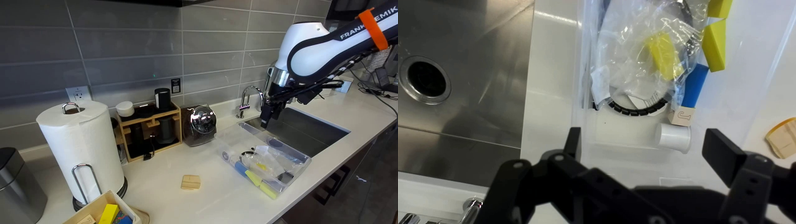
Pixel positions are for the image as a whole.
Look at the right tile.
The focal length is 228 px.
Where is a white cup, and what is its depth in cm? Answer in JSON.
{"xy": [673, 137], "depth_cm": 34.5}
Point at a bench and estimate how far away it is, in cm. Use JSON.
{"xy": [550, 93], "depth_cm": 36.5}
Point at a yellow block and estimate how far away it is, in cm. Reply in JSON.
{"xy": [662, 56], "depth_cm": 30.1}
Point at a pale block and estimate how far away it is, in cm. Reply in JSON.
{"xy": [685, 116], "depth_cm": 33.7}
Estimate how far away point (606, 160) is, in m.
0.418
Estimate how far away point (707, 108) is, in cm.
36.9
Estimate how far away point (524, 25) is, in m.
0.487
